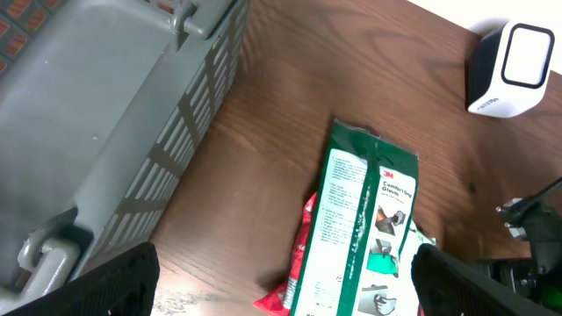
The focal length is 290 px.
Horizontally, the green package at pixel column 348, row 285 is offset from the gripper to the right.
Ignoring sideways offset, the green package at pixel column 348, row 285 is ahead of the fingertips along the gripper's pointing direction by 0.16 meters.
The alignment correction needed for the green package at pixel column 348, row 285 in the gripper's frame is 0.08 meters right and 0.21 meters down.
